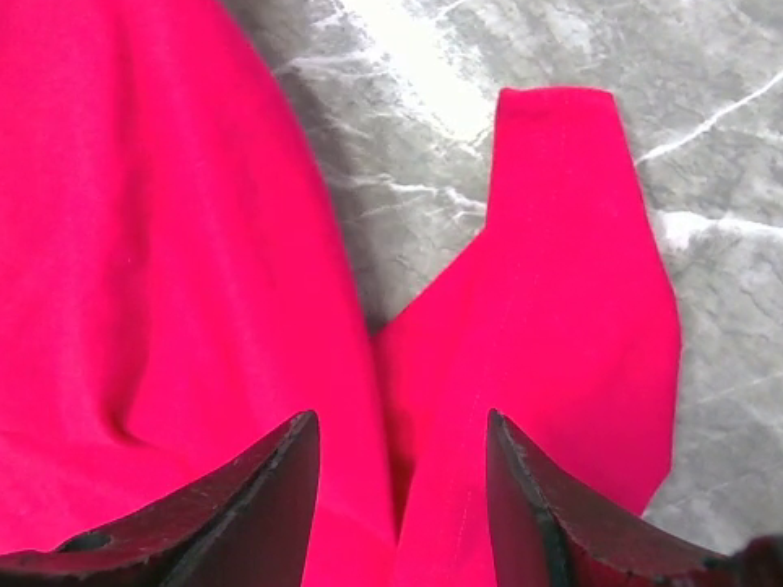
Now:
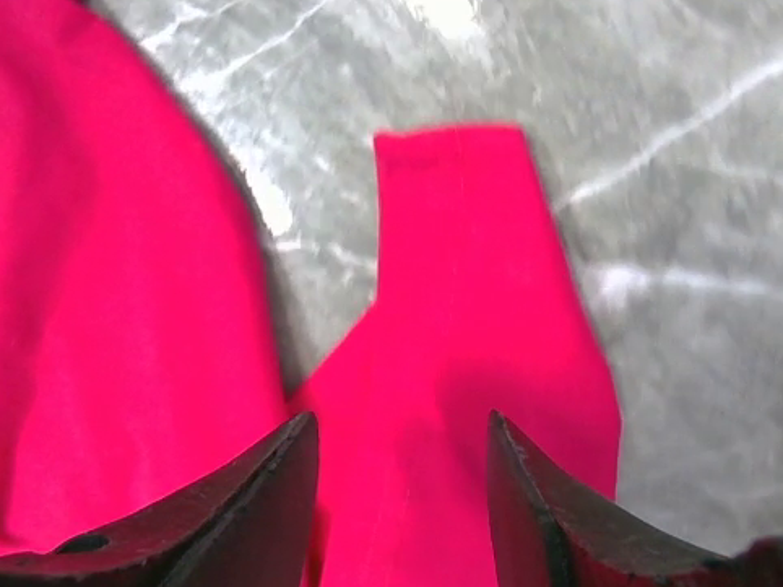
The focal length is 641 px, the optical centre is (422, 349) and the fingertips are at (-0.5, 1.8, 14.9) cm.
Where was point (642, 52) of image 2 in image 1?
[707, 45]
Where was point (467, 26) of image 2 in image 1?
[573, 21]
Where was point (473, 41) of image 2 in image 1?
[577, 32]
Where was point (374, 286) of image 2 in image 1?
[481, 224]
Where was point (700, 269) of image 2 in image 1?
[750, 216]
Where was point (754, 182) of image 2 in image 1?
out of view
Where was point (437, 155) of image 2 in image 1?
[548, 110]
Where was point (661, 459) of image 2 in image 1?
[715, 383]
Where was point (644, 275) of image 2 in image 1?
[703, 220]
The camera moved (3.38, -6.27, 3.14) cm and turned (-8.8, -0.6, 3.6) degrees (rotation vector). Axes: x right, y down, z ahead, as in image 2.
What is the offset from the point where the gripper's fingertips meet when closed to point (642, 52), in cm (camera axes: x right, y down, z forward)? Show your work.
In image 1: (707, 45)
Lens distortion: small
Corrected for the turn = (707, 45) rotated by (8.8, 0.6, -3.6) degrees = (718, -108)
Disparity in y = -108 − 52 = -160 px
Pixels from centre = -108 − 349 = -457 px
Depth = (focal length × move down − pixels from centre × move ahead) / disparity = (641 × (-6.27) − (-457) × 3.14) / (-160) = (-4019.07 − (-1434.98)) / (-160) = -2584.09 / (-160) = 16.2 cm
Right of the camera = (x − centre x) × depth / focal length = (642 − 422) × 16.2 / 641 = 5.6 cm
Down from the camera = (y − centre y) × depth / focal length = (52 − 349) × 16.2 / 641 = -7.5 cm
From the fingertips = (right, down, depth) − fingertips = (5.6, -7.5, 16.2) − (-0.5, 1.8, 14.9) = (6.1, -9.3, 1.3) cm
Between the fingers? no
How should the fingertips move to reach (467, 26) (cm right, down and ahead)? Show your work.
In image 1: (573, 21)
Lens distortion: small
Corrected for the turn = (573, 21) rotated by (8.8, 0.6, -3.6) degrees = (569, -126)
Disparity in y = -126 − 26 = -152 px
Pixels from centre = -126 − 349 = -475 px
Depth = (focal length × move down − pixels from centre × move ahead) / disparity = (641 × (-6.27) − (-475) × 3.14) / (-152) = (-4019.07 − (-1491.5)) / (-152) = -2527.57 / (-152) = 16.6 cm
Right of the camera = (x − centre x) × depth / focal length = (467 − 422) × 16.6 / 641 = 1.2 cm
Down from the camera = (y − centre y) × depth / focal length = (26 − 349) × 16.6 / 641 = -8.4 cm
From the fingertips = (right, down, depth) − fingertips = (1.2, -8.4, 16.6) − (-0.5, 1.8, 14.9) = (1.7, -10.2, 1.7) cm
Between the fingers? no
